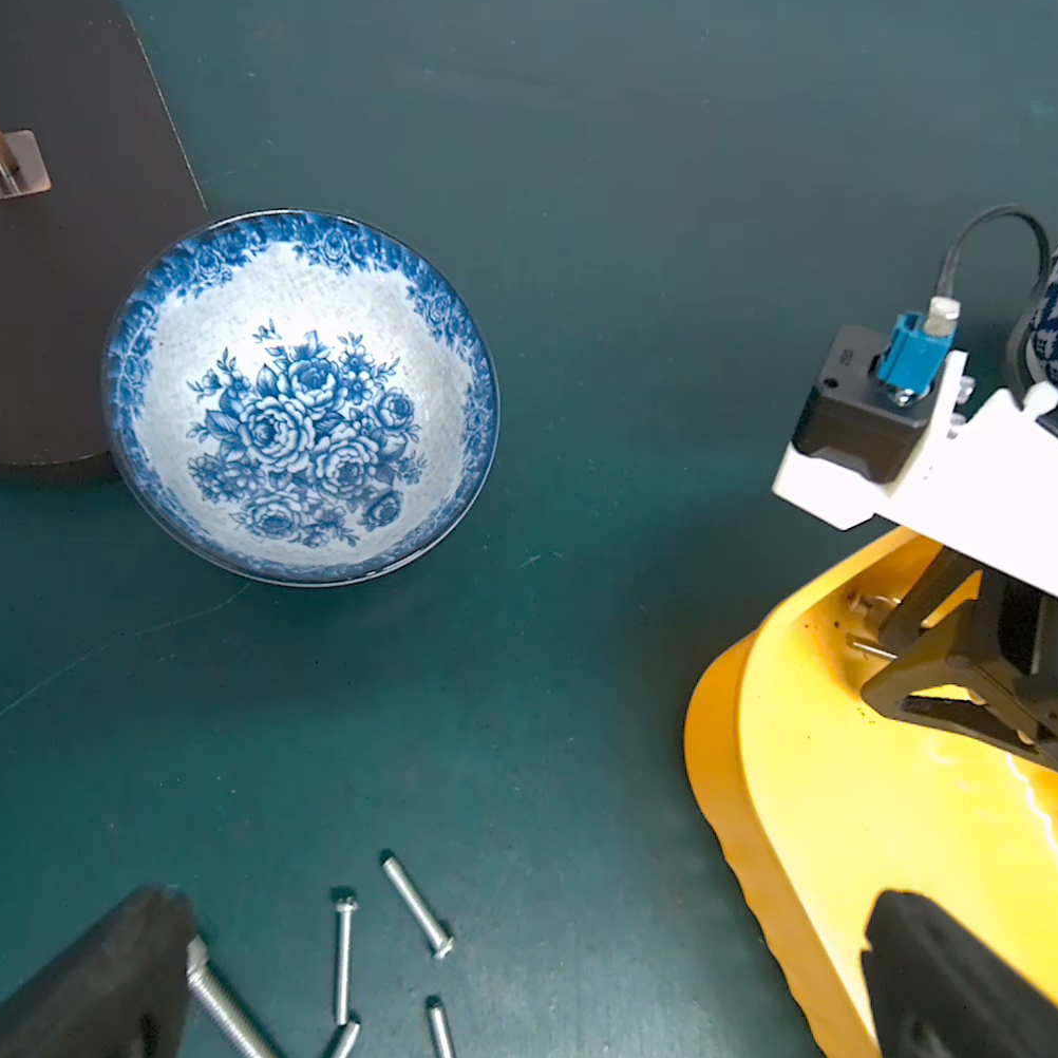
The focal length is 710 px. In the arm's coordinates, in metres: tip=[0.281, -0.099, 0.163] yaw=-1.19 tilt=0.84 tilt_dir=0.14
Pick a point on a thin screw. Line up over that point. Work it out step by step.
Thin screw: pixel (389, 862)
Where the gripper would land: (412, 856)
Error right in the picture ≈ -0.008 m
Error up in the picture ≈ -0.001 m
Picture right, in the arm's axes = (cos(yaw), sin(yaw)) = (cos(-1.19), sin(-1.19)) = (0.372, -0.928)
Picture up, in the arm's axes = (-sin(yaw), cos(yaw)) = (0.928, 0.372)
Move = error right × picture right + error up × picture up = -0.008 × (0.372, -0.928) + (-0.001) × (0.928, 0.372) = (-0.004, 0.007) m
Goal = tip + move = (0.281, -0.099) + (-0.004, 0.007) = (0.277, -0.092) m
Distance to move = √((-0.004)² + 0.007²) = 0.008 m
Already lined up (within 0.02 m)? 0.008 < 0.02, so yes
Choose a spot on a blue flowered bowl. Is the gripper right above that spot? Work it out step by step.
Blue flowered bowl: pixel (298, 360)
Where the gripper would land: (412, 856)
Error right in the picture ≈ -0.051 m
Error up in the picture ≈ 0.157 m
Picture right, in the arm's axes = (cos(yaw), sin(yaw)) = (cos(-1.19), sin(-1.19)) = (0.372, -0.928)
Picture up, in the arm's axes = (-sin(yaw), cos(yaw)) = (0.928, 0.372)
Move = error right × picture right + error up × picture up = -0.051 × (0.372, -0.928) + 0.157 × (0.928, 0.372) = (0.127, 0.106) m
Goal = tip + move = (0.281, -0.099) + (0.127, 0.106) = (0.408, 0.007) m
Distance to move = √(0.127² + 0.106²) = 0.165 m
Lined up (within 0.02 m)? 0.165 ≥ 0.02, so no
